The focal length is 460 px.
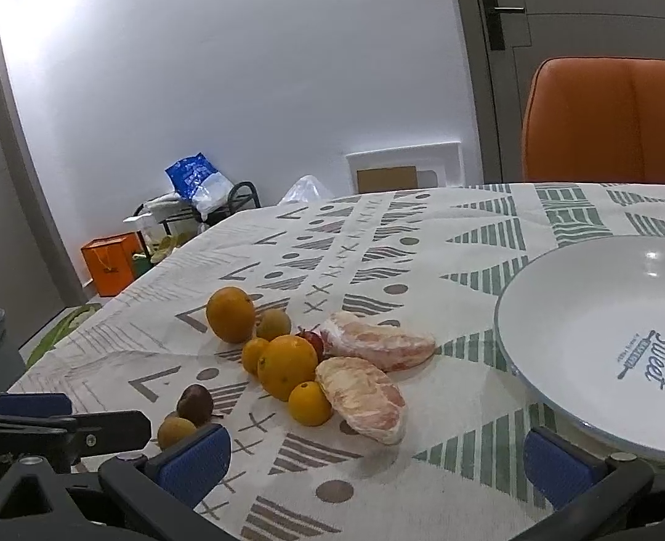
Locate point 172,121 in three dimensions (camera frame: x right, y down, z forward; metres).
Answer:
(-0.763, -0.717, 2.018)

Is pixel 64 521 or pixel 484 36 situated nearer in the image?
pixel 64 521

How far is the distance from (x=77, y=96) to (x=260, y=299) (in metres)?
2.43

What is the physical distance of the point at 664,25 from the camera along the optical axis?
1133 mm

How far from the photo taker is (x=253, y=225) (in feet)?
1.99

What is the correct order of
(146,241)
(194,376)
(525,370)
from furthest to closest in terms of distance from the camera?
(146,241) > (194,376) > (525,370)

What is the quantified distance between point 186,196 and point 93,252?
911mm

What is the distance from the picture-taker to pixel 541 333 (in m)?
0.24

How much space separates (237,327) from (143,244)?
2057 millimetres

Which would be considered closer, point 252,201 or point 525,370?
point 525,370

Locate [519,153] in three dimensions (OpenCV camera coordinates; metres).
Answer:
(0.681, -0.448, 1.573)

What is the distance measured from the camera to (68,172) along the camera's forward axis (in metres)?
2.40

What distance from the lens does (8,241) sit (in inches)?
86.30

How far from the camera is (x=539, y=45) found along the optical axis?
1363mm

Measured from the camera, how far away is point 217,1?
167.6cm

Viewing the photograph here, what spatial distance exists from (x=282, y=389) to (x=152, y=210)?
1.97 metres

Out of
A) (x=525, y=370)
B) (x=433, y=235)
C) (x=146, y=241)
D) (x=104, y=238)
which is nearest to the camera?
(x=525, y=370)

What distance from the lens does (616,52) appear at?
4.132 ft

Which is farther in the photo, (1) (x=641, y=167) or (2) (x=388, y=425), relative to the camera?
(1) (x=641, y=167)

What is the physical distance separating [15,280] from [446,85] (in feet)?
8.06

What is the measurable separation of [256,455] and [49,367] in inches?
11.09

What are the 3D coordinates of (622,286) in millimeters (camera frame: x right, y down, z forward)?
(193, 7, 263)

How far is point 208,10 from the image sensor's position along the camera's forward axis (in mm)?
1709
